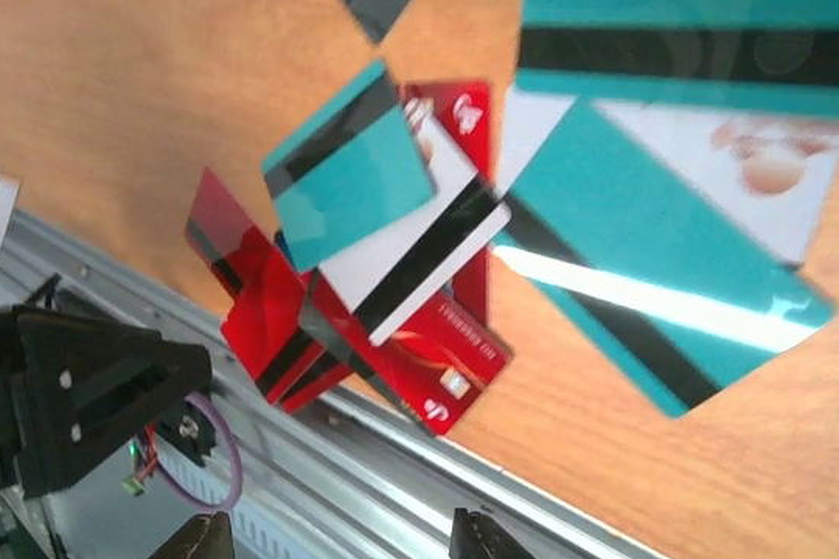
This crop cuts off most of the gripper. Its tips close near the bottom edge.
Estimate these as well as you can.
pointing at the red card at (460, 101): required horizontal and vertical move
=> right: 38 mm and up: 53 mm
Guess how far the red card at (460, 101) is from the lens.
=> 195 mm
